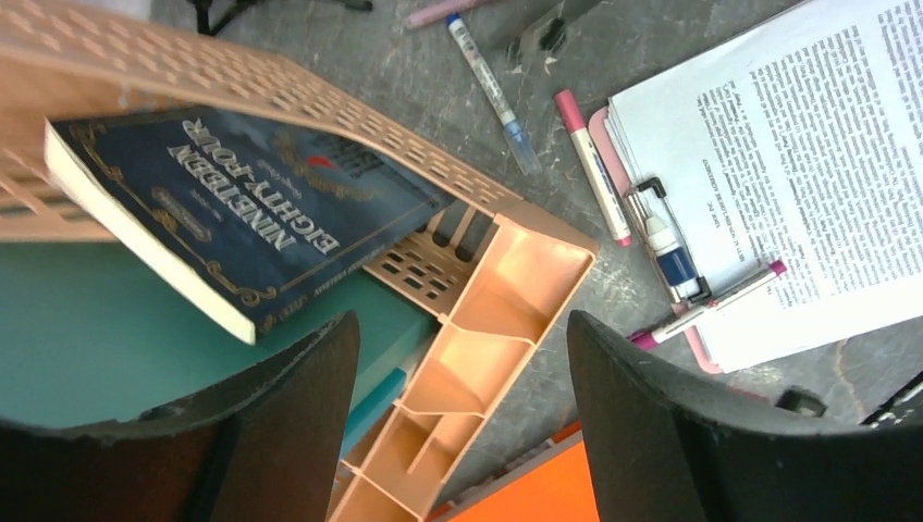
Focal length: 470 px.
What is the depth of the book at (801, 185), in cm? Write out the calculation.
Real size ≈ 21.7 cm
Edges: (753, 28), (848, 336)
Apparent size = sqrt((848 - 753)^2 + (336 - 28)^2) = 322 px
Depth = focal length * real size / apparent size = 470 * 21.7 / 322 = 31.7 cm
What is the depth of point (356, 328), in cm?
14.7
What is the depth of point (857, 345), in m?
0.325
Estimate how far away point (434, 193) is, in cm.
35.9
